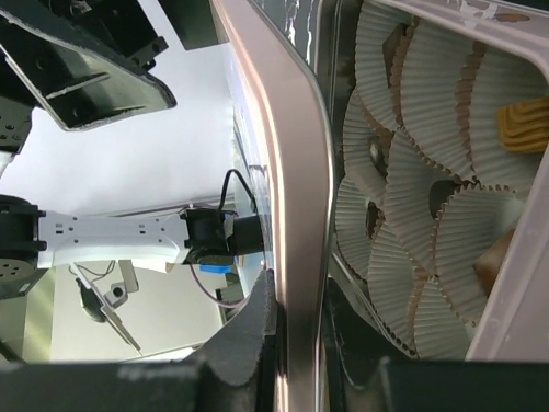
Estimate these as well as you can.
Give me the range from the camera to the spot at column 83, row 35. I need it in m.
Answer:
0.229 m, roughly.
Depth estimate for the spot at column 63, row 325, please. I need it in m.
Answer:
It's roughly 2.457 m from the lens.
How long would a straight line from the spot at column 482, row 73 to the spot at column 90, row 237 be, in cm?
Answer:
Estimated: 55.0 cm.
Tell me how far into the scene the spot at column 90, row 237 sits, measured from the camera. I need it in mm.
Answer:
The spot at column 90, row 237 sits about 594 mm away.
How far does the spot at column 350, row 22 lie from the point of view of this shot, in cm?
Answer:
I'd say 25.5 cm.
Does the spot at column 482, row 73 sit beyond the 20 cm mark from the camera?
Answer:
No.
